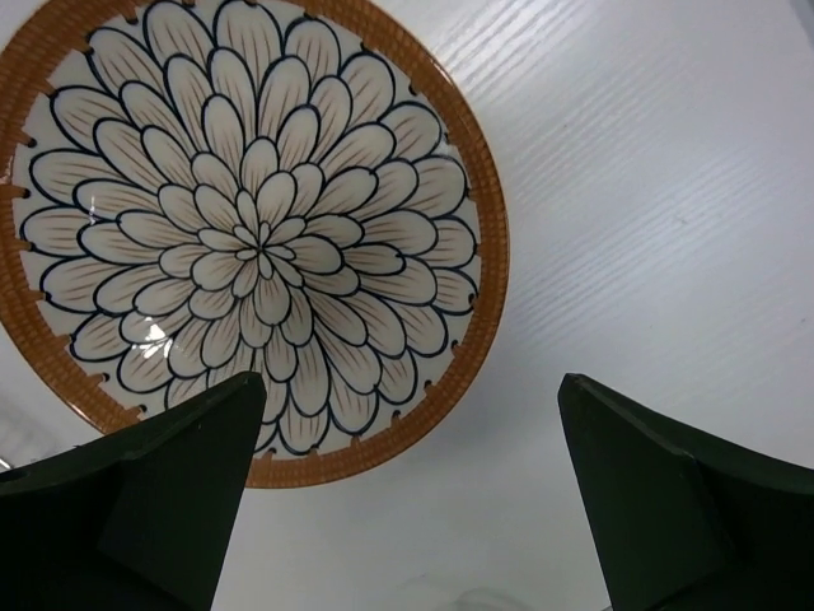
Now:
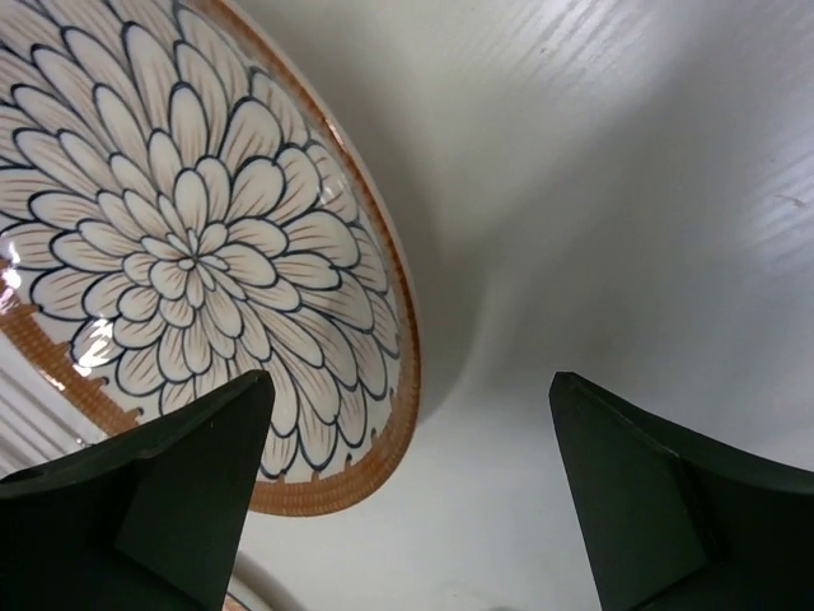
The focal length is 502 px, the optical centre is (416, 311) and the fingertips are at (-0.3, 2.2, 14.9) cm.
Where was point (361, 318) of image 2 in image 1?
[420, 295]
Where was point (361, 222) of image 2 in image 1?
[457, 212]
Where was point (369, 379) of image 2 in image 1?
[421, 344]
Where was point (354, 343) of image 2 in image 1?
[406, 317]
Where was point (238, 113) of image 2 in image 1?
[355, 132]
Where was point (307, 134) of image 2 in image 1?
[429, 150]
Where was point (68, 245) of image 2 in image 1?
[100, 234]
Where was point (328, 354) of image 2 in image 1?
[373, 332]
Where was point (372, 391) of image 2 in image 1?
[424, 352]
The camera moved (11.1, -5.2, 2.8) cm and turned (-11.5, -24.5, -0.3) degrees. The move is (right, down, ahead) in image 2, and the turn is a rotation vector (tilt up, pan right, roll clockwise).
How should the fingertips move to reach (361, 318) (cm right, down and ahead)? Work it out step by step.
Match in image 1: (420, 295)
Lens distortion: small
Corrected for the turn = (420, 295) rotated by (11.5, 24.5, 0.3) degrees = (654, 184)
Shift in x = 654 - 361 = 293 px
Pixels from centre = 654 - 416 = 238 px
Depth = (focal length * move right - pixels from centre * move ahead) / shift = (502 * 11.1 - 238 * 2.8) / 293 = (5572.2 - 666.4) / 293 = 4905.8 / 293 = 16.7 cm
Right of the camera = (x - centre x) * depth / focal length = (361 - 416) * 16.7 / 502 = -1.8 cm
Down from the camera = (y - centre y) * depth / focal length = (318 - 311) * 16.7 / 502 = 0.2 cm
Offset = (right, down, depth) - fingertips = (-1.8, 0.2, 16.7) - (-0.3, 2.2, 14.9) = (-1.5, -2.0, 1.8) cm
Is that point where the fingertips would close? no
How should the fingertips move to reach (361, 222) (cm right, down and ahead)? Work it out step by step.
Match in image 1: (457, 212)
Lens distortion: small
Corrected for the turn = (457, 212) rotated by (11.5, 24.5, 0.3) degrees = (710, 77)
Shift in x = 710 - 361 = 349 px
Pixels from centre = 710 - 416 = 294 px
Depth = (focal length * move right - pixels from centre * move ahead) / shift = (502 * 11.1 - 294 * 2.8) / 349 = (5572.2 - 823.2) / 349 = 4749 / 349 = 13.6 cm
Right of the camera = (x - centre x) * depth / focal length = (361 - 416) * 13.6 / 502 = -1.5 cm
Down from the camera = (y - centre y) * depth / focal length = (222 - 311) * 13.6 / 502 = -2.4 cm
Offset = (right, down, depth) - fingertips = (-1.5, -2.4, 13.6) - (-0.3, 2.2, 14.9) = (-1.2, -4.6, -1.3) cm
Is that point where the fingertips would close? no
